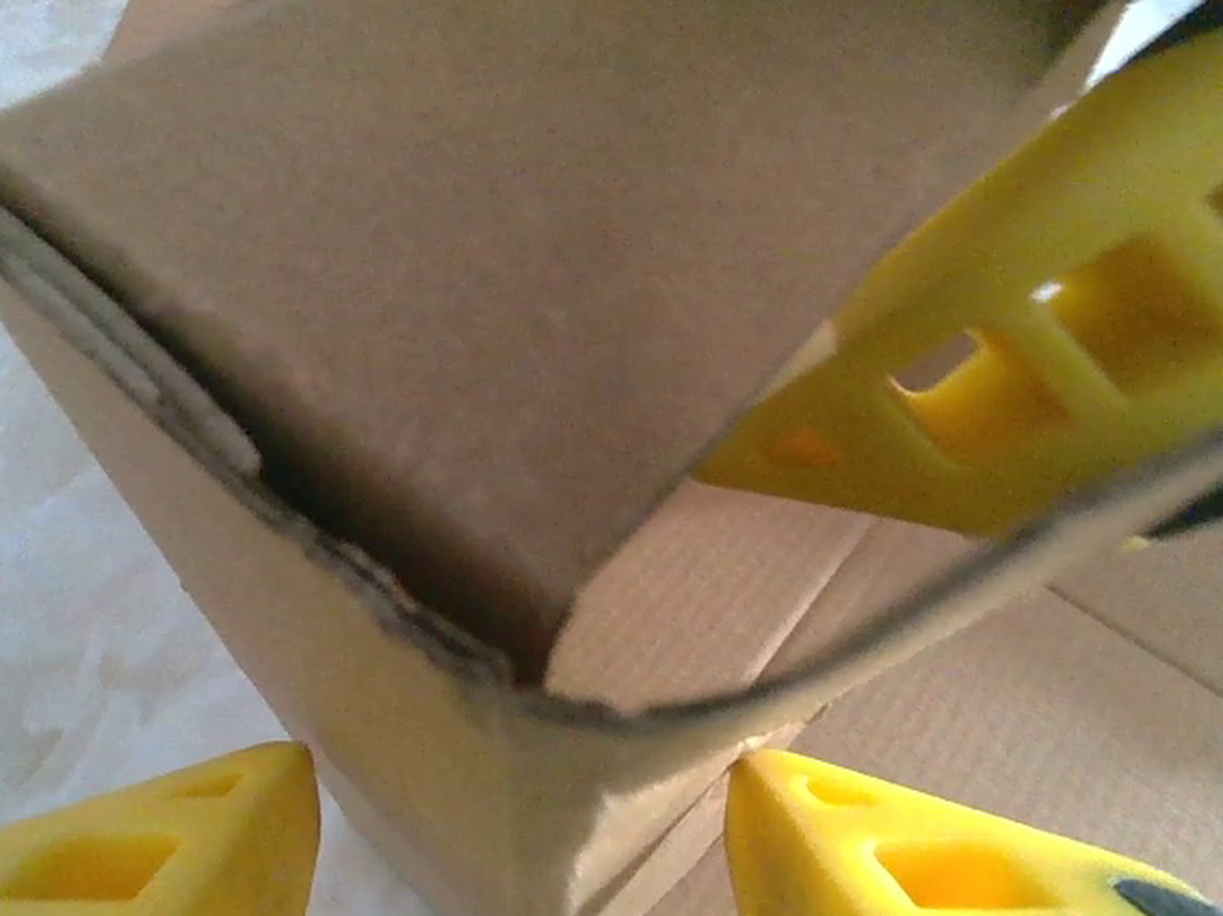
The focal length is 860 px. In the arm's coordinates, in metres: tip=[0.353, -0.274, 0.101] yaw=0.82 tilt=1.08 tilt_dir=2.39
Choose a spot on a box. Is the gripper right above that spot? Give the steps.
Box: pixel (695, 592)
Going straight down, the gripper lands at: (523, 790)
Error right in the image ≈ 0.042 m
Error up in the image ≈ 0.069 m
Image right, in the arm's axes = (cos(yaw), sin(yaw)) = (cos(0.82), sin(0.82)) = (0.682, 0.731)
Image up, in the arm's axes = (-sin(yaw), cos(yaw)) = (-0.731, 0.682)
Move = error right × image right + error up × image up = 0.042 × (0.682, 0.731) + 0.069 × (-0.731, 0.682) = (-0.022, 0.078) m
Goal = tip + move = (0.353, -0.274) + (-0.022, 0.078) = (0.331, -0.196) m
Length of the move = √((-0.022)² + 0.078²) = 0.081 m
Lined up (within 0.02 m)? 0.081 ≥ 0.02, so no
